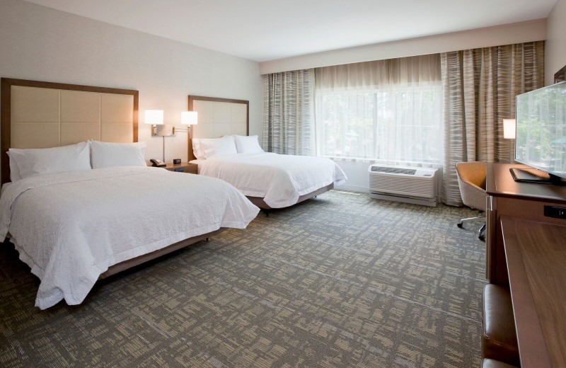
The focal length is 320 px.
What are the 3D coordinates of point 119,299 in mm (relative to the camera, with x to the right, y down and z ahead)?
(-1226, 866, 2391)

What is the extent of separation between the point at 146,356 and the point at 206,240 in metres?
1.87

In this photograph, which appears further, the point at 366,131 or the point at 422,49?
the point at 366,131

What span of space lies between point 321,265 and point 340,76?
4.38m

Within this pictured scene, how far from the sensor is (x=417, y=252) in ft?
10.8

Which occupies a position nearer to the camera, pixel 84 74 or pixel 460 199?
pixel 84 74

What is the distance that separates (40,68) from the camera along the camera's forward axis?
3758 millimetres

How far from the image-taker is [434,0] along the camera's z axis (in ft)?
11.5

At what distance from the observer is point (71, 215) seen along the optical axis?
2227 millimetres

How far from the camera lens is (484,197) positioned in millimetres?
3564

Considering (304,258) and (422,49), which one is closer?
(304,258)

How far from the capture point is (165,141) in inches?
206

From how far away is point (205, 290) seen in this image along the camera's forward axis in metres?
2.52

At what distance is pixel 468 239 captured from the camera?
3.64 metres

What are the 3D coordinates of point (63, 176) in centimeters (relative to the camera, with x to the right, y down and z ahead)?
(-222, -8, 323)

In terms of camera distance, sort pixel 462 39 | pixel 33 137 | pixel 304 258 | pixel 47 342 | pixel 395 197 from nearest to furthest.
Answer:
1. pixel 47 342
2. pixel 304 258
3. pixel 33 137
4. pixel 462 39
5. pixel 395 197

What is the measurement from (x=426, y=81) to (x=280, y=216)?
3352 millimetres

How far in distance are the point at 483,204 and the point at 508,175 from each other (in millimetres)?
1159

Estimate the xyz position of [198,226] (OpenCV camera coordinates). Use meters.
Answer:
(-0.81, 0.41, 3.06)

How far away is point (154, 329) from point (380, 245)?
94.5 inches

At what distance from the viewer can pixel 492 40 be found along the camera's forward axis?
4.48m

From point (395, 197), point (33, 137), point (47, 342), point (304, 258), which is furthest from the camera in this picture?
point (395, 197)

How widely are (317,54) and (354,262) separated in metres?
4.41
